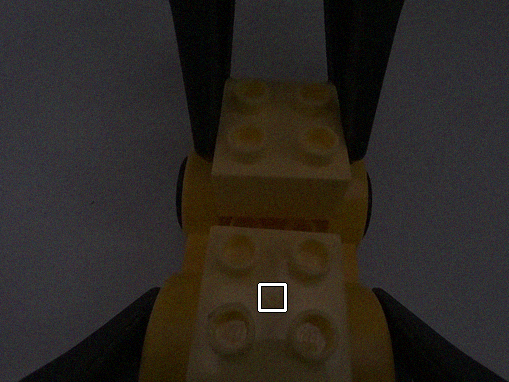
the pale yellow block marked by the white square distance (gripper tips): 3 centimeters
